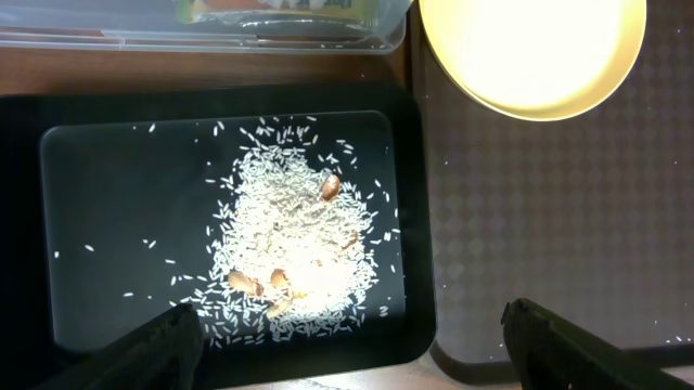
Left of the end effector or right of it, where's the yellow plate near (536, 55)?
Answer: Right.
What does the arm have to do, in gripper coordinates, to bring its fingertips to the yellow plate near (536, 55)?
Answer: Right: 15.1 centimeters; up: 5.0 centimeters; forward: 23.3 centimeters.
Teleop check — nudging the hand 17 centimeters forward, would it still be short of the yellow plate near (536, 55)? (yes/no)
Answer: Yes.
